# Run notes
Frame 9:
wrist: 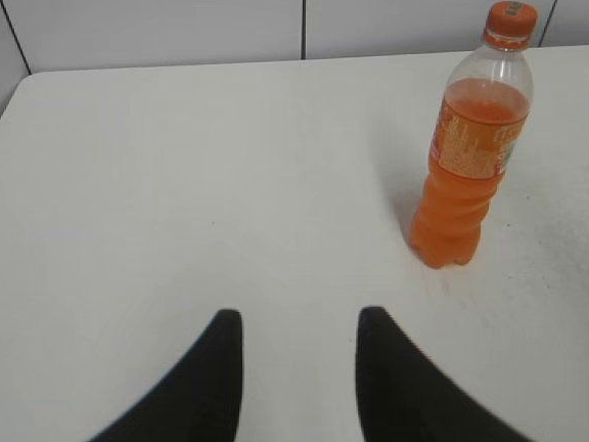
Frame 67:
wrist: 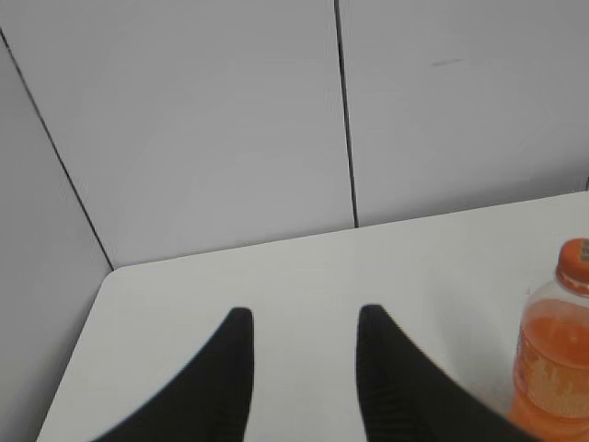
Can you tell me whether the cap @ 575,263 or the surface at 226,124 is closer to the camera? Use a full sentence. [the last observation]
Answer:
When the cap @ 575,263 and the surface at 226,124 are compared by distance to the camera, the closer is the cap @ 575,263.
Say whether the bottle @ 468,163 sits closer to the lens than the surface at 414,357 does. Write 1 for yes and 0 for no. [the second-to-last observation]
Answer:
0
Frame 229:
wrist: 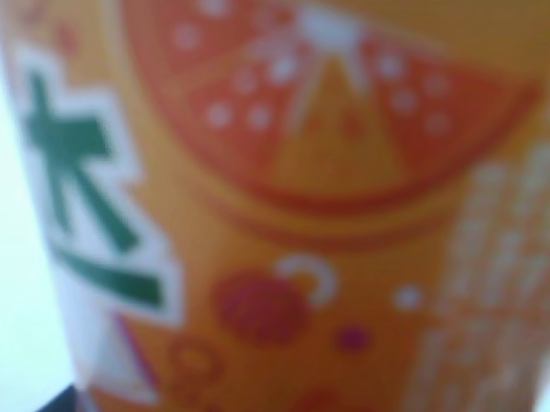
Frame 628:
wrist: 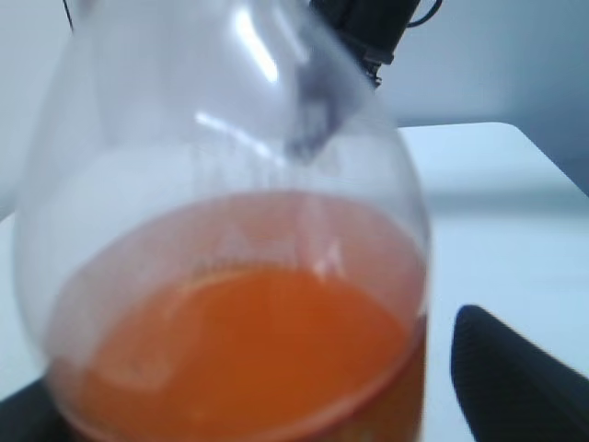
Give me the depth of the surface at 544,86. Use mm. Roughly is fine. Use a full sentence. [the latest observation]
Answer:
The surface at 544,86 appears at a camera distance of 538 millimetres.
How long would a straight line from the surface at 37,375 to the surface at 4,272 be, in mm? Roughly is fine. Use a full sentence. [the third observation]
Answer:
The segment joining the surface at 37,375 and the surface at 4,272 has a length of 82 millimetres.
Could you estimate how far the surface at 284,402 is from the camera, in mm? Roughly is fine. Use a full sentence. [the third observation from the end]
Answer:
The surface at 284,402 sits 478 millimetres from the camera.
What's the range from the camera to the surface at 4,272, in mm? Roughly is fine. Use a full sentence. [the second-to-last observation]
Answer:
Seen from the camera, the surface at 4,272 lies at a depth of 285 millimetres.
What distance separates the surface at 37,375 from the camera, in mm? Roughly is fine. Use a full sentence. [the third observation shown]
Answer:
Along the camera's viewing axis, the surface at 37,375 is 229 millimetres out.
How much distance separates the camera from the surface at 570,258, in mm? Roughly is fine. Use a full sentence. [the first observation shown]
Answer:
As far as I can tell, the surface at 570,258 is 475 millimetres from the camera.
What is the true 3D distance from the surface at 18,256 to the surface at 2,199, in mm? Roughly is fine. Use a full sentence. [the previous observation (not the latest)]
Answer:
distance from the surface at 18,256 to the surface at 2,199 is roughly 65 millimetres
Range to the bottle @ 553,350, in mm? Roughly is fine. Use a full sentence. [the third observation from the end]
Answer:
The distance from the camera to the bottle @ 553,350 is 297 millimetres.
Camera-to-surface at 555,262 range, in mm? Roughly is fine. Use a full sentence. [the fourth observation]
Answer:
In camera coordinates, the surface at 555,262 has a depth of 313 millimetres.
